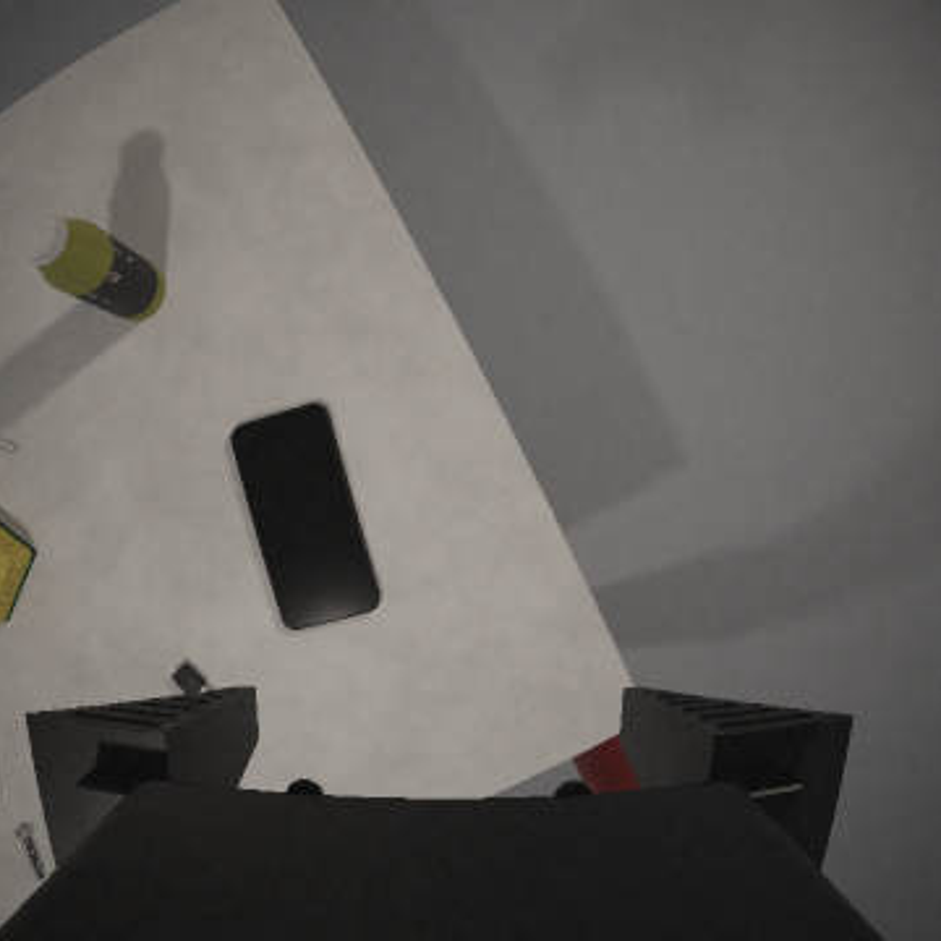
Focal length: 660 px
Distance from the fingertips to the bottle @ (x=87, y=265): 31.9 cm.
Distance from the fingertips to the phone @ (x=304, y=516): 30.5 cm.
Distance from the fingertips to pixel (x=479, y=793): 35.5 cm.
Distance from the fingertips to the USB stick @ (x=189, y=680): 35.1 cm.
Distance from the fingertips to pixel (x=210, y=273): 38.4 cm.
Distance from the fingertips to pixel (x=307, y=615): 30.9 cm.
